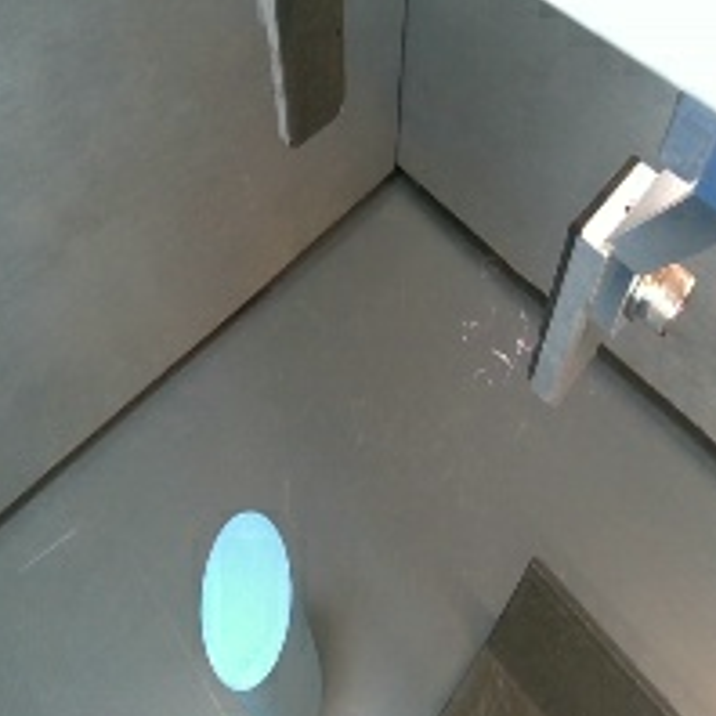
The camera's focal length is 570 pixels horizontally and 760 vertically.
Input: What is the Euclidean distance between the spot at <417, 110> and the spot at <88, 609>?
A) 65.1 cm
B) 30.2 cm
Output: B
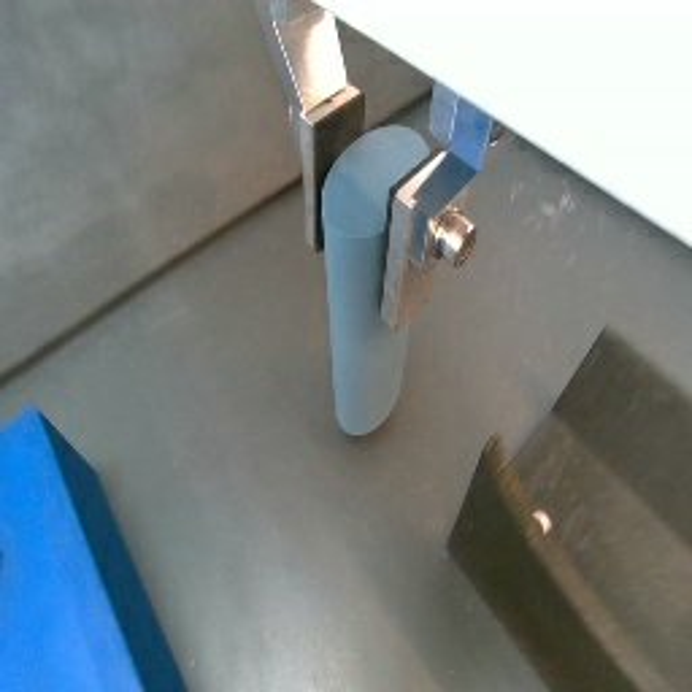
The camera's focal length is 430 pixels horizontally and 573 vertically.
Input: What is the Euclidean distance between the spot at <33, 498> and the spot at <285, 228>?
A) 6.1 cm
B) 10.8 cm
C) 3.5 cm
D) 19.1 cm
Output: D
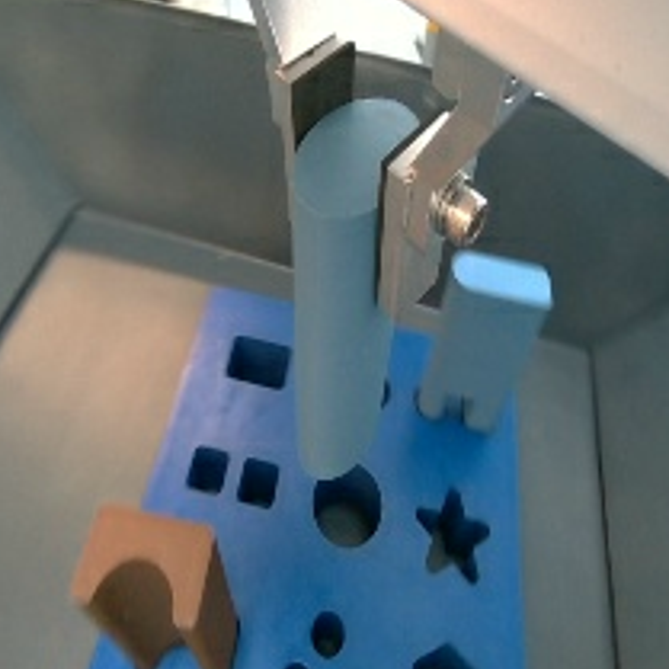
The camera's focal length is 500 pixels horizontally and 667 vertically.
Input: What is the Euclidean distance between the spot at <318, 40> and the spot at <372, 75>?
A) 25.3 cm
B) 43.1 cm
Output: A
